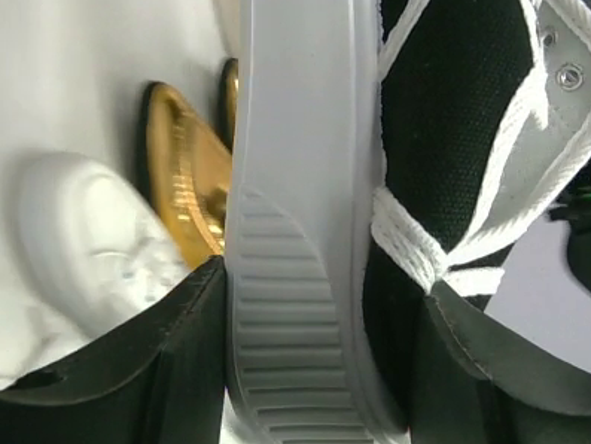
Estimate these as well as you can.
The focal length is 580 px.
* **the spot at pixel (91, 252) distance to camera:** 34 cm
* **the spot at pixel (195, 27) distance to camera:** 54 cm
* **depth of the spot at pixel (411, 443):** 13 cm
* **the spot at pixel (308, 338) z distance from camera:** 12 cm
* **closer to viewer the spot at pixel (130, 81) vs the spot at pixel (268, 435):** the spot at pixel (268, 435)
